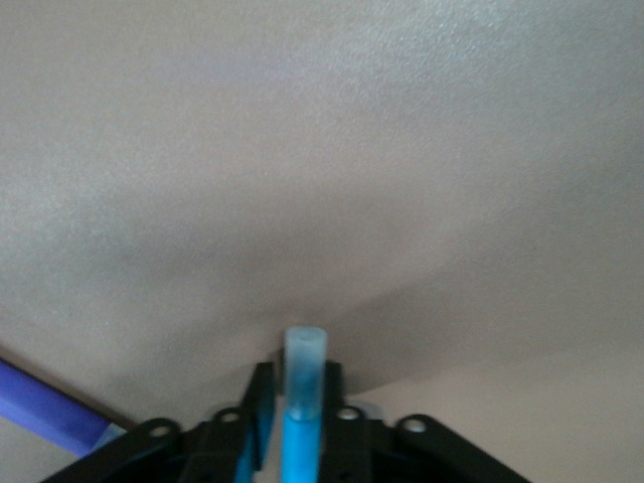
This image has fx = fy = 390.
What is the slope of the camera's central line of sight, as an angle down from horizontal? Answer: Roughly 75°
